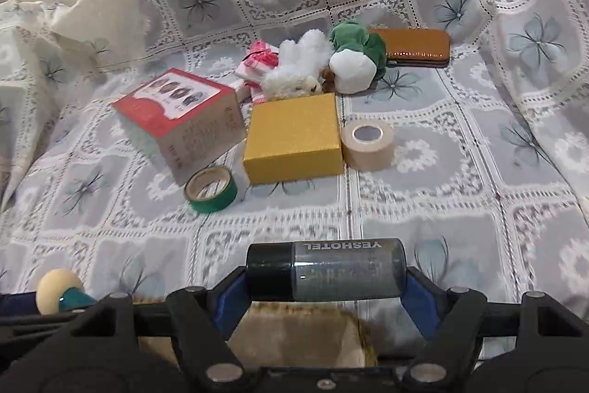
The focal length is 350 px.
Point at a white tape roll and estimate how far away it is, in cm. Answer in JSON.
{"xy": [367, 139], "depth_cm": 30.8}
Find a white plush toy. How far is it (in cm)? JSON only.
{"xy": [302, 59], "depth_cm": 36.0}
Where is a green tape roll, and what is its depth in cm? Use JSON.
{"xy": [209, 204], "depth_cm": 29.2}
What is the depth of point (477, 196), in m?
0.267
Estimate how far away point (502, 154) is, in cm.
28.5
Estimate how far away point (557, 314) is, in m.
0.071
